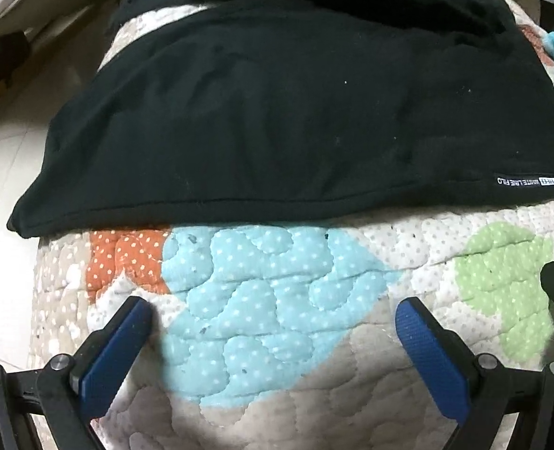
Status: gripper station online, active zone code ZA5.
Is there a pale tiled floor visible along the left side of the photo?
Yes, a pale tiled floor can be seen at the left.
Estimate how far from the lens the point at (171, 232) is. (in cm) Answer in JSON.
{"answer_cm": 11.8}
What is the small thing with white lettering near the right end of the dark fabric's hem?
It is a label sewn onto the fabric.
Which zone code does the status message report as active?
The active zone code is ZA5.
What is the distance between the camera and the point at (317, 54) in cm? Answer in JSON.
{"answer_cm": 15.4}
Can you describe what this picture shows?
A dark piece of clothing lies on a colorful, dotted quilted cover, with two blue-padded gripper fingers in the foreground and a pale floor at the left edge.
